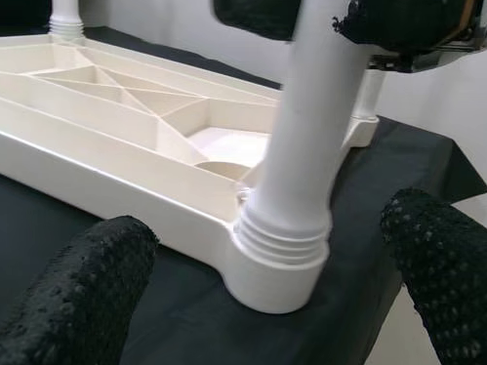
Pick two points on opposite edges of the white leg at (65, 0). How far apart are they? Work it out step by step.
Physical size ≈ 3.7 cm
Endpoints: (52, 0), (77, 0)
Size in pixels = 77 - 52 = 25 px
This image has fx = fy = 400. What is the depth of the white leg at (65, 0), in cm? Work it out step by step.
Depth = focal length × physical size / size in pixels = 400 × 3.7 / 25 = 59.2 cm
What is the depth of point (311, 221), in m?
0.223
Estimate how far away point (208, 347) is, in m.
0.221
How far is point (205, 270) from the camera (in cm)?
26.9
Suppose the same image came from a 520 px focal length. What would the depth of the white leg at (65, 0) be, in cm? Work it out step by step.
Depth = focal length × physical size / size in pixels = 520 × 3.7 / 25 = 77.0 cm
